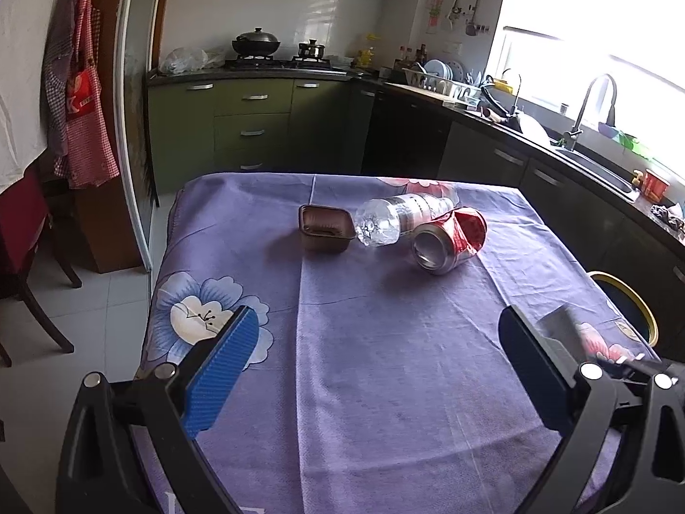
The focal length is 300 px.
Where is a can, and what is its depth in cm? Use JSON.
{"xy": [443, 243], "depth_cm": 33.7}
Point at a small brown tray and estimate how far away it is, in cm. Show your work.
Position in the image: (325, 228)
Edges: (299, 226), (354, 232)
Size in the image = √((354 - 299)² + (232 - 226)²) = 55 px
Physical size ≈ 7.1 cm
Distance = focal length · physical size / size in the image = 300 · 7.1 / 55 = 38.7 cm
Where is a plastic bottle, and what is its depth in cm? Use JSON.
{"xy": [381, 221], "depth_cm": 36.9}
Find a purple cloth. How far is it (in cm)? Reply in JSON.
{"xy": [384, 415], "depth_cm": 20.5}
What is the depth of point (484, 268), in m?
0.396
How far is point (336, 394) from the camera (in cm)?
21.3
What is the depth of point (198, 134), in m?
1.423
